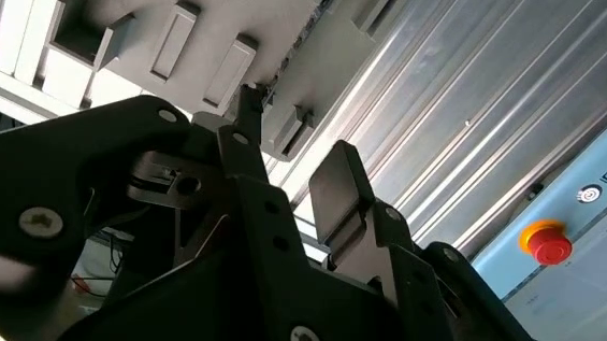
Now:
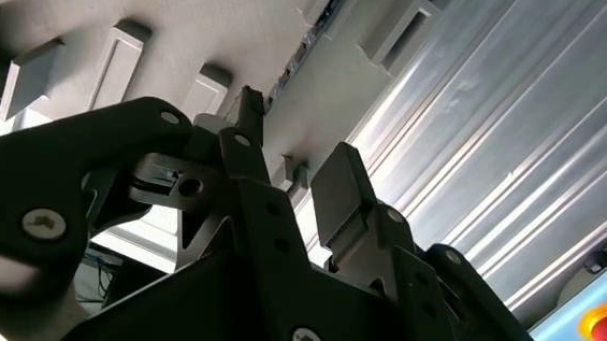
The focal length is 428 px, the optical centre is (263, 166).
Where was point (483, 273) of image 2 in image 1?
[450, 205]
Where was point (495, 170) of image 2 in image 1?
[456, 118]
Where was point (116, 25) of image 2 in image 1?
[176, 3]
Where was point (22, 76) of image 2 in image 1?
[112, 39]
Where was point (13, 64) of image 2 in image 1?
[108, 29]
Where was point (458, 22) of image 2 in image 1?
[424, 3]
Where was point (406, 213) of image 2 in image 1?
[389, 153]
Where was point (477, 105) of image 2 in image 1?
[440, 67]
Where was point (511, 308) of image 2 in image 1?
[473, 234]
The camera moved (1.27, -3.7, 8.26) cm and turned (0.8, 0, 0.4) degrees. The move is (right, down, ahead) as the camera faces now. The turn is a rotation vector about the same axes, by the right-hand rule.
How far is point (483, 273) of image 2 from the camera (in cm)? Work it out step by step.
Match in image 1: (450, 205)
Lens distortion: small
Corrected for the turn = (450, 205) rotated by (-0.8, 0, -0.4) degrees = (451, 210)
Parallax in y = 210 - 273 = -63 px
Pixels from centre = 210 - 166 = 44 px
Depth = (focal length × move down - pixels from centre × move ahead) / parallax = (428 × (-3.7) - 44 × 8.26) / (-63) = (-1583.6 - 363.44) / (-63) = -1947.04 / (-63) = 30.9 cm
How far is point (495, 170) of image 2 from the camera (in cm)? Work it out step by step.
Match in image 1: (456, 118)
Lens distortion: small
Corrected for the turn = (456, 118) rotated by (-0.8, 0, -0.4) degrees = (455, 123)
Parallax in y = 123 - 170 = -47 px
Pixels from centre = 123 - 166 = -43 px
Depth = (focal length × move down - pixels from centre × move ahead) / parallax = (428 × (-3.7) - (-43) × 8.26) / (-47) = (-1583.6 - (-355.18)) / (-47) = -1228.42 / (-47) = 26.1 cm
